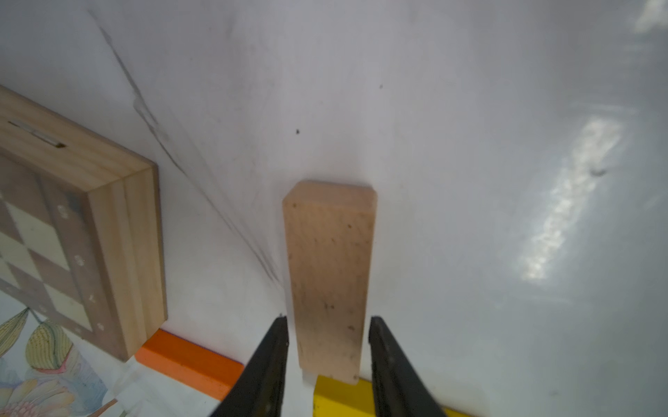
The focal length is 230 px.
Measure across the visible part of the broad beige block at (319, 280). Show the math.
Real size: about 2.7 cm
Edges: (290, 278), (367, 285)
Apparent size = sqrt((367 - 290)^2 + (285 - 278)^2) = 77 px
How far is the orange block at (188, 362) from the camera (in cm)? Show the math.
Real size: about 2.8 cm
Edges: (180, 381), (197, 345)
Apparent size = sqrt((197 - 180)^2 + (381 - 345)^2) = 40 px
Depth = focal length * real size / apparent size = 230 * 2.8 / 40 = 16.1 cm
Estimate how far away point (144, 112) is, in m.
0.093
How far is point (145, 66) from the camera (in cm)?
8.4
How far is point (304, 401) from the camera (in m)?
0.162
